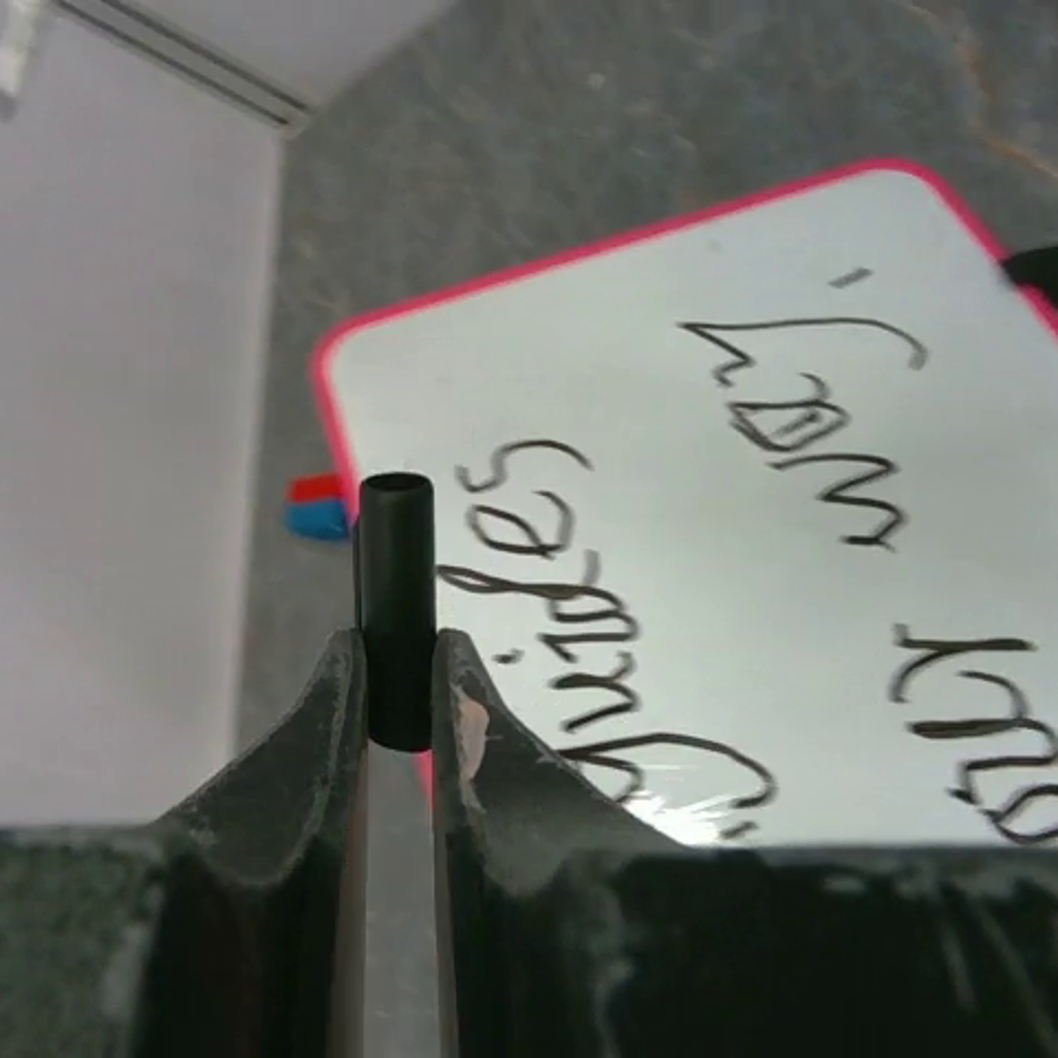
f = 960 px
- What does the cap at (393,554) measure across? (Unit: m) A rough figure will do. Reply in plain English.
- The cap at (393,554) is approximately 0.01 m in width.
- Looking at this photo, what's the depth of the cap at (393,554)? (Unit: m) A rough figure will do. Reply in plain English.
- From the viewpoint of this photo, the cap at (393,554) is 0.13 m away.
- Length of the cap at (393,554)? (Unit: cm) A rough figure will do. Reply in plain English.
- The overall length of the cap at (393,554) works out to 4 cm.
